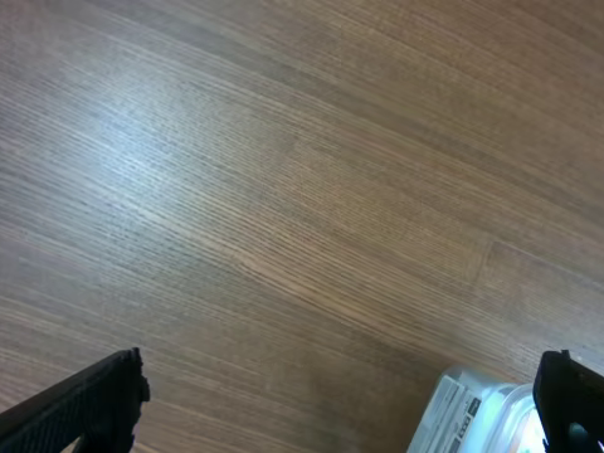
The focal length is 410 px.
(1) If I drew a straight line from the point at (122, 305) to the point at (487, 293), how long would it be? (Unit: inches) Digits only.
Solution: 9.9
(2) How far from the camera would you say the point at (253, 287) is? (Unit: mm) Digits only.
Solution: 279
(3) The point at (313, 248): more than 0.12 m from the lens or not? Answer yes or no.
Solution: Yes.
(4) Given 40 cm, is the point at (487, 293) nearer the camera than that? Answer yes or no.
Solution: Yes.
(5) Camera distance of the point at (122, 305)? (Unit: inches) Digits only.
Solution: 10.7
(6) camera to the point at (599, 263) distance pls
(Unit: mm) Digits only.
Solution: 302
